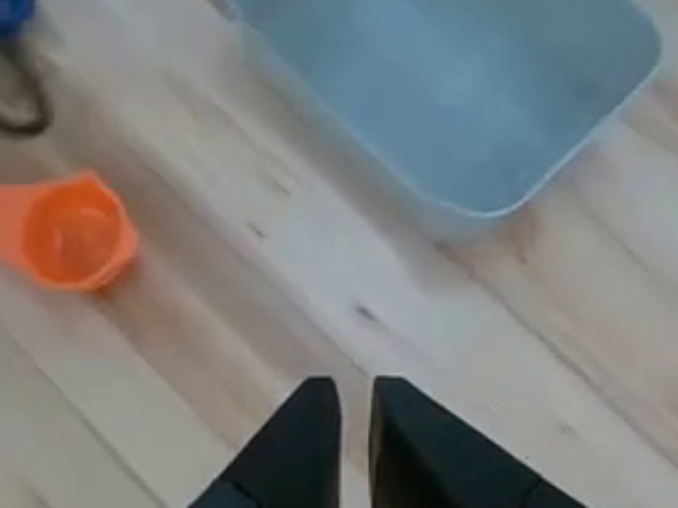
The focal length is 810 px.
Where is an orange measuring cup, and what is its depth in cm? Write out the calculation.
Location: (50, 227)
Endpoints: (27, 185), (36, 280)
Apparent size = √((36 − 27)² + (280 − 185)²) = 95 px
Actual size ≈ 5.3 cm
Distance from the camera = focal length × actual size ÷ apparent size = 810 × 5.3 ÷ 95 = 45.2 cm
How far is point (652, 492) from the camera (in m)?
0.405
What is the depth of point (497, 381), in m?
0.422
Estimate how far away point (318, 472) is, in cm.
8.0
